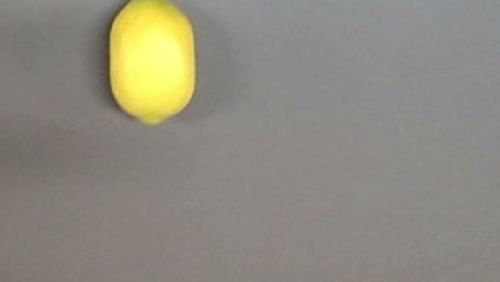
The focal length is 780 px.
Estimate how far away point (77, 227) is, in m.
0.582
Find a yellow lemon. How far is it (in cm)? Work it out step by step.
Location: (151, 37)
Opposite edges: (111, 56), (195, 56)
Size in the image = 195 − 111 = 84 px
Physical size ≈ 5.5 cm
Depth = focal length × physical size ÷ size in the image = 780 × 5.5 ÷ 84 = 51.1 cm
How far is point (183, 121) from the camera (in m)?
0.571
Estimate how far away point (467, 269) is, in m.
0.591
